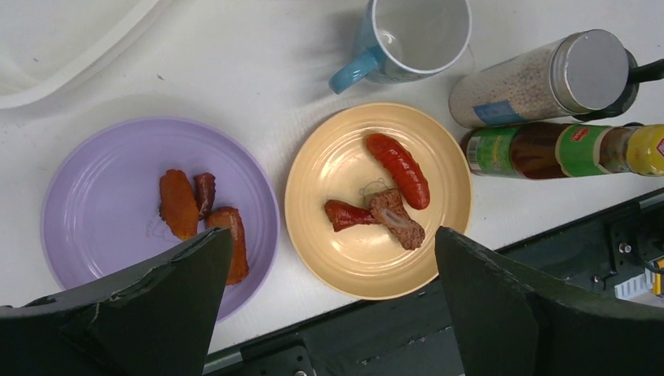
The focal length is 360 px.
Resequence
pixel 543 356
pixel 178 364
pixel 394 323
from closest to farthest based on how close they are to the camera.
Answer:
pixel 543 356 → pixel 178 364 → pixel 394 323

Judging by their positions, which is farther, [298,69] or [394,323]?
[394,323]

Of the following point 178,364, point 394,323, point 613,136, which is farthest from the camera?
point 394,323

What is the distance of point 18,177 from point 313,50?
0.953 ft

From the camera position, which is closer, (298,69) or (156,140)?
(156,140)

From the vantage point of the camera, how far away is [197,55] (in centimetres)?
33.2

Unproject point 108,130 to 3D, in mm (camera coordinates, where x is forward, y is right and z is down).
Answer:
(300, -190, -49)

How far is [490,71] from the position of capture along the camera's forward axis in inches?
12.78

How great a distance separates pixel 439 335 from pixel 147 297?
0.400m

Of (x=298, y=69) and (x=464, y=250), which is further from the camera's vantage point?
(x=298, y=69)

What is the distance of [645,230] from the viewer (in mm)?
459

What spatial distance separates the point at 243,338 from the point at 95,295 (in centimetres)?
31.8

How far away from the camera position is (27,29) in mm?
299

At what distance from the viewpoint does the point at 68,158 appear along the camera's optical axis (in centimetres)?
29.2

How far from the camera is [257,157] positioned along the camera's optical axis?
0.351 meters

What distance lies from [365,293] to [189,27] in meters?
0.308

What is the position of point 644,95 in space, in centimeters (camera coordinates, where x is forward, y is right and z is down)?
(44.4, 40.1, -11.9)

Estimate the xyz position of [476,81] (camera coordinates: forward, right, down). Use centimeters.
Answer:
(34.4, 14.1, -10.4)

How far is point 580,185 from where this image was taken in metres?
0.437

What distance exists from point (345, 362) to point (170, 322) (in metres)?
0.340

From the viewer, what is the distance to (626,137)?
22.7 centimetres

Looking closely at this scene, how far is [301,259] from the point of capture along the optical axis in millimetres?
340

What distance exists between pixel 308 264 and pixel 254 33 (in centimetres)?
22.8
